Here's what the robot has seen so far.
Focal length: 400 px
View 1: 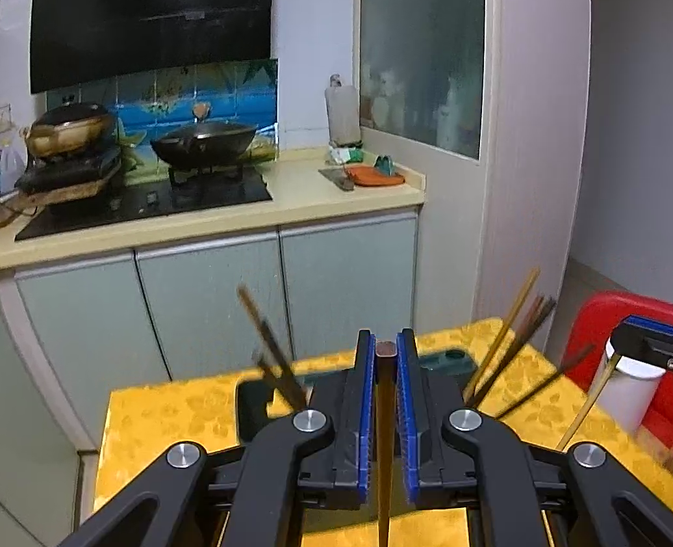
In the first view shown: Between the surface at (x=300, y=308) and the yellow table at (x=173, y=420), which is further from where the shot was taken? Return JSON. {"estimate": "surface at (x=300, y=308)"}
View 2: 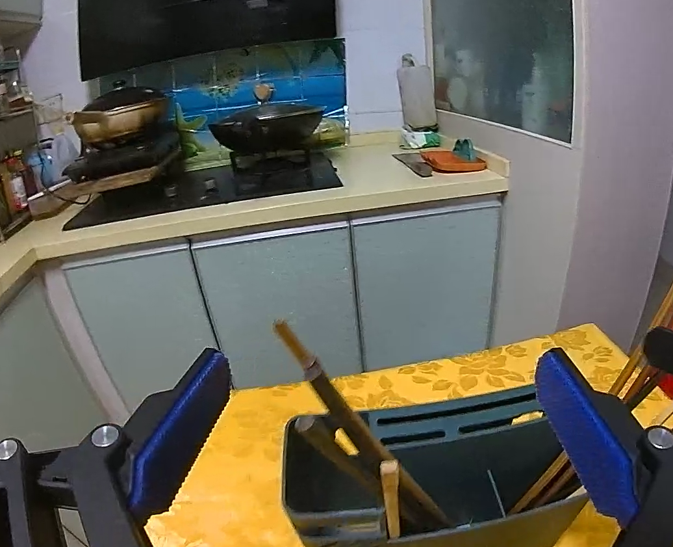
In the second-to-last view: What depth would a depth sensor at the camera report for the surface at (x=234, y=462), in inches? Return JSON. {"estimate_in": 2.9}
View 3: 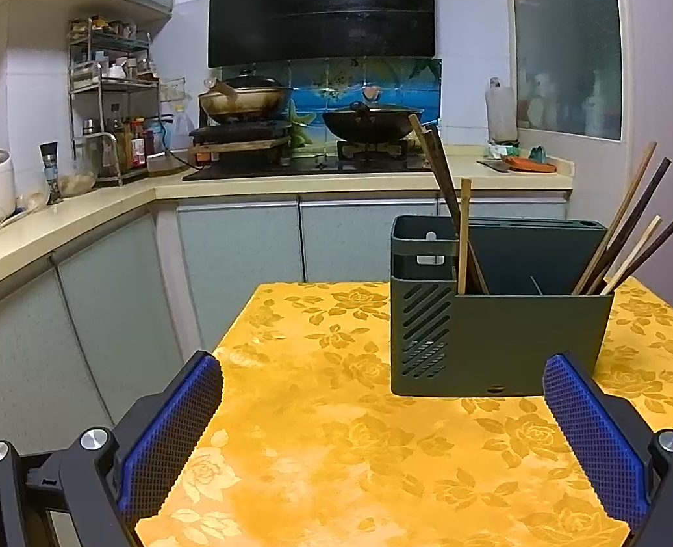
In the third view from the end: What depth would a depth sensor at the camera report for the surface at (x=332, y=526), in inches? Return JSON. {"estimate_in": 13.7}
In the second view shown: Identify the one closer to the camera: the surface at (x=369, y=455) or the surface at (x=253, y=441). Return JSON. {"estimate": "surface at (x=369, y=455)"}
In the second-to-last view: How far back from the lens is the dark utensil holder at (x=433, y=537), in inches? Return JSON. {"estimate_in": 8.3}
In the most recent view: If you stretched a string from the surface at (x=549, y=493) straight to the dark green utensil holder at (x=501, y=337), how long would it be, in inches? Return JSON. {"estimate_in": 5.8}
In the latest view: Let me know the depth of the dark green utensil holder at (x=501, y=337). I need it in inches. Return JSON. {"estimate_in": 13.2}
